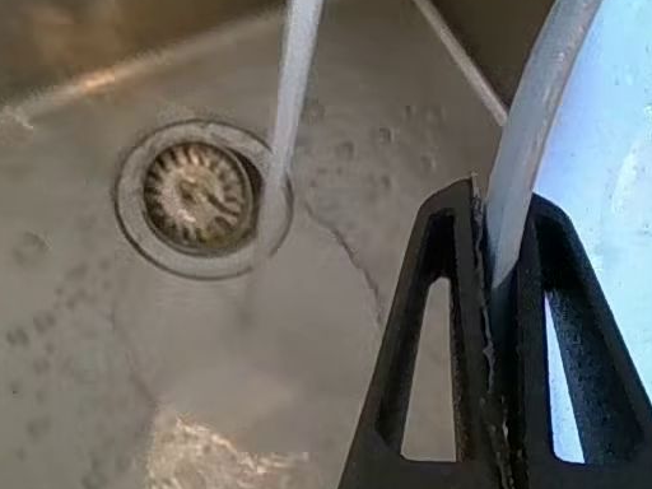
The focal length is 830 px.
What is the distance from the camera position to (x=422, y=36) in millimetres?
676

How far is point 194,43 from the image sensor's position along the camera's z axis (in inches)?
24.65

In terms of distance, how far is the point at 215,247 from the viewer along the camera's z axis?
58.3cm

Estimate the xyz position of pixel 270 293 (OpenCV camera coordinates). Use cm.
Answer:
(-3.6, 3.4, 57.8)

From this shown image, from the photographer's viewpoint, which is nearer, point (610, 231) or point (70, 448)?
point (610, 231)

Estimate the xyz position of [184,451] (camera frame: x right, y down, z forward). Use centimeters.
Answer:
(-8.7, 12.9, 53.1)

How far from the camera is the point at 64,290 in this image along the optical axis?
0.55 m

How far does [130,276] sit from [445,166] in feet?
0.81

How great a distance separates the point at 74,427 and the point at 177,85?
0.25 m

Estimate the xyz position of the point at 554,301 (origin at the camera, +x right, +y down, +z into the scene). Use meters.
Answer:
(0.032, 0.008, 0.115)

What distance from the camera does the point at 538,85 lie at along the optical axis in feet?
0.39

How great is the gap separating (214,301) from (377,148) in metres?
0.17

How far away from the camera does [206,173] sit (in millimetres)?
599

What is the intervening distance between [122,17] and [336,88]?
167 millimetres

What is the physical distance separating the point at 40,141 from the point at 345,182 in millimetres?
210

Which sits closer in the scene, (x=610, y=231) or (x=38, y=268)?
(x=610, y=231)

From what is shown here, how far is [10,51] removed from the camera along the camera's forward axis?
52.2 centimetres

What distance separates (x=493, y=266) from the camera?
0.381 ft

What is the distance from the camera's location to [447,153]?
0.64 metres

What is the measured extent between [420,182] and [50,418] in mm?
302
